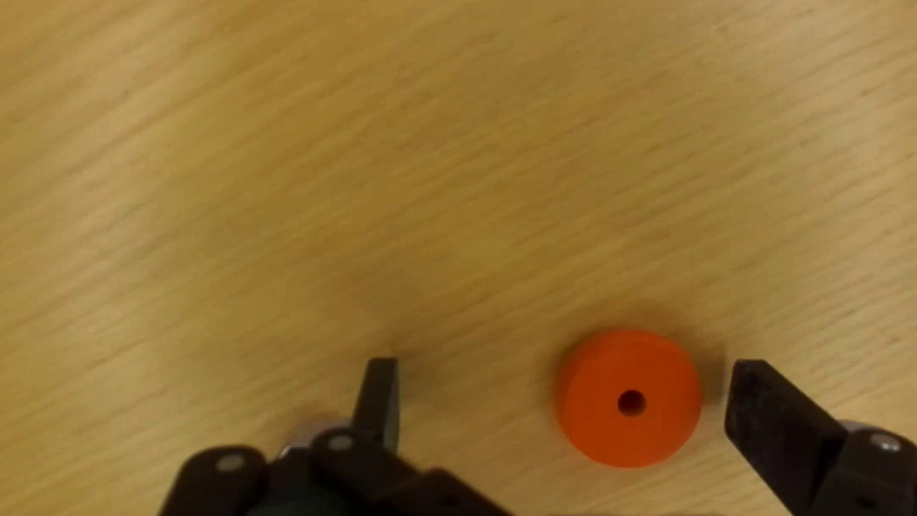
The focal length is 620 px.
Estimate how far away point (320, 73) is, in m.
0.145
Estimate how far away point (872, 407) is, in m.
0.167
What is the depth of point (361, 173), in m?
0.150
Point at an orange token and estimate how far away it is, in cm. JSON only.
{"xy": [628, 387], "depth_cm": 15.5}
